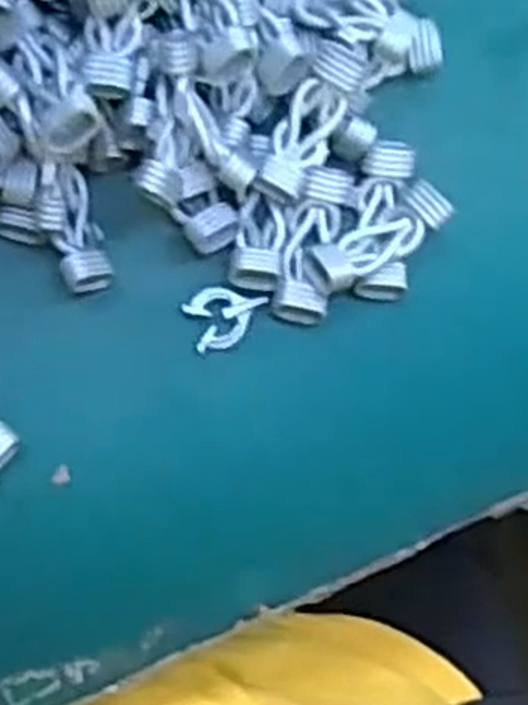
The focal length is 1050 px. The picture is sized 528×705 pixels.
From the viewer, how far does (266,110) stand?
301 millimetres

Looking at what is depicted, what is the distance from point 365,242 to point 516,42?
8.3 centimetres

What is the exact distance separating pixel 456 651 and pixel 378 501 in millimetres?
137

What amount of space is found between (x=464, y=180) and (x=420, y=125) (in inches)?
0.85

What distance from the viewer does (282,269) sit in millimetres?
303

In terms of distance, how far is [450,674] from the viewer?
1.369ft

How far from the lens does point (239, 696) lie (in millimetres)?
342

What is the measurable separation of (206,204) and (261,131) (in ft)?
0.088

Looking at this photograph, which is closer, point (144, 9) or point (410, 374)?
point (144, 9)

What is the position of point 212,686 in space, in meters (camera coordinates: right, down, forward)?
(-0.017, 0.107, 0.343)

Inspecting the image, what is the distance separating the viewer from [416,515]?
31.2 cm

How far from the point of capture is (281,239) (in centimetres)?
30.6

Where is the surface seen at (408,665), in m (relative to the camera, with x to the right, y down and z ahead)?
(0.055, 0.120, 0.410)

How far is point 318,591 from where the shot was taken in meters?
0.308

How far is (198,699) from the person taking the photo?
0.337 metres

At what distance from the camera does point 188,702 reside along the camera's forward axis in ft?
1.101

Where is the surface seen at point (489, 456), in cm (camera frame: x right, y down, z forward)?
(6.7, 3.1, 31.7)

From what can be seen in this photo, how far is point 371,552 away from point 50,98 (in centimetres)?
15.8
